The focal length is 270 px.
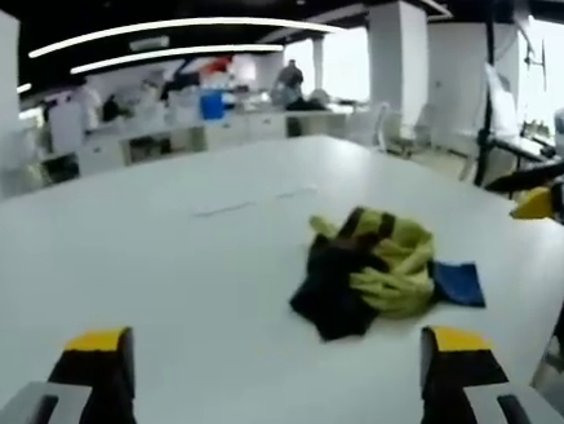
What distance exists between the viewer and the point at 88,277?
34.3 cm

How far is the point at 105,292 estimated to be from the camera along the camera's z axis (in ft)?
1.032

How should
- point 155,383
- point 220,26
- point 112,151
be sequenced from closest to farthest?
1. point 155,383
2. point 112,151
3. point 220,26

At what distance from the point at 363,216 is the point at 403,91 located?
4.441m

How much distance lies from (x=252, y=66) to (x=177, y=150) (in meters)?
2.997

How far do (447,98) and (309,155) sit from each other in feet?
14.558

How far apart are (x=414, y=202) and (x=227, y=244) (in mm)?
423

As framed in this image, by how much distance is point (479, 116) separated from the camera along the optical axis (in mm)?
3443

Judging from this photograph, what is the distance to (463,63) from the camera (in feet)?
11.176

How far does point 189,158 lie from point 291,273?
79.1 centimetres

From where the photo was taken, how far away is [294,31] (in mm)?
5656

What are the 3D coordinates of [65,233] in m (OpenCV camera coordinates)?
(-0.482, 0.046, 0.470)

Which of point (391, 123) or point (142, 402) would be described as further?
point (391, 123)

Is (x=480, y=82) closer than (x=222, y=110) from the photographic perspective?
No

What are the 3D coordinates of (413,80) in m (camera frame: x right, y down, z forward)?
(2.215, -2.192, 3.845)

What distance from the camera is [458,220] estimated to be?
0.487 m

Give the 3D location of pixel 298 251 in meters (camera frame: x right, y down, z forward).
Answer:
(0.026, 0.060, 0.417)

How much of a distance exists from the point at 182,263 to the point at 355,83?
5568 mm

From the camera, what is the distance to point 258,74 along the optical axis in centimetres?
595.0

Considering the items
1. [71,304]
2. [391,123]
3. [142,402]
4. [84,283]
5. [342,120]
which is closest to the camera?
[142,402]

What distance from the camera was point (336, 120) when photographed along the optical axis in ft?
9.940

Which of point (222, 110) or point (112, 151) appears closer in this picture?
point (112, 151)

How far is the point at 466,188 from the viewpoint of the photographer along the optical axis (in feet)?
2.174
